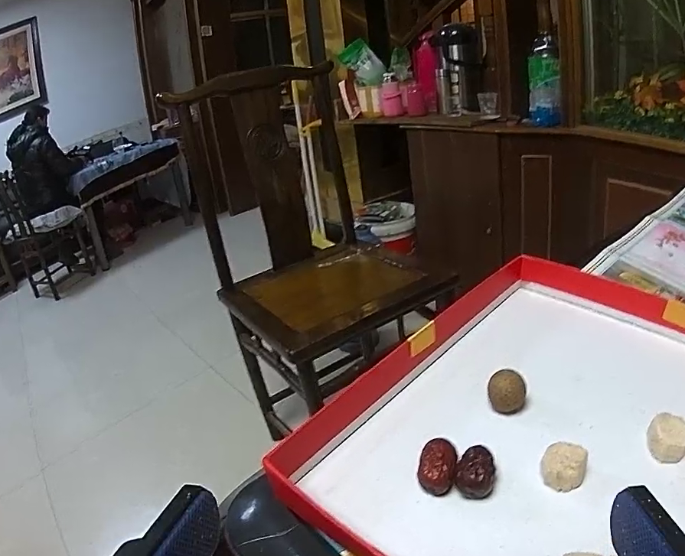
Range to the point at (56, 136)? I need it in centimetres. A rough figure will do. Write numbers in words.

Three hundred ninety-six centimetres.

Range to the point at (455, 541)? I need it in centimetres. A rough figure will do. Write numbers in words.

Eighteen centimetres.

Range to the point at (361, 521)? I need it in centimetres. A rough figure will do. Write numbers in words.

Twenty centimetres.

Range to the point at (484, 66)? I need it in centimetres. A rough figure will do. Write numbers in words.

One hundred seventy-one centimetres.

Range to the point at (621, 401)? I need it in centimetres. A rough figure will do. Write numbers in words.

Twenty-three centimetres.

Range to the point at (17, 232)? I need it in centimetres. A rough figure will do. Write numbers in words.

Two hundred eighty-six centimetres.

